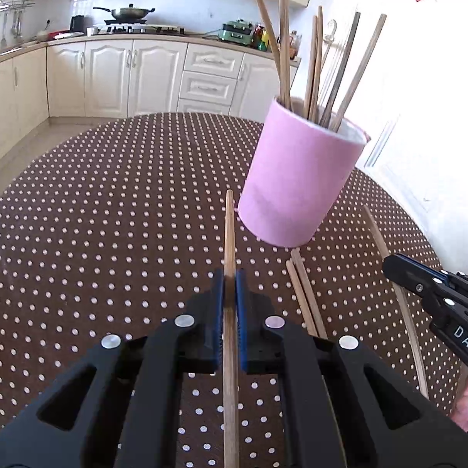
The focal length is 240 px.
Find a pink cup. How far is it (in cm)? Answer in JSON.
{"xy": [302, 167], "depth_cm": 15.1}
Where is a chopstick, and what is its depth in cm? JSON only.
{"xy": [355, 81], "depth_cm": 16.5}
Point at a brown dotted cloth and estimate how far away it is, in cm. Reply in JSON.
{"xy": [100, 241], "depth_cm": 16.2}
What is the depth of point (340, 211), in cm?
26.7
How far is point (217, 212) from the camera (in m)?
0.216
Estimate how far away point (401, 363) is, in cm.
13.4
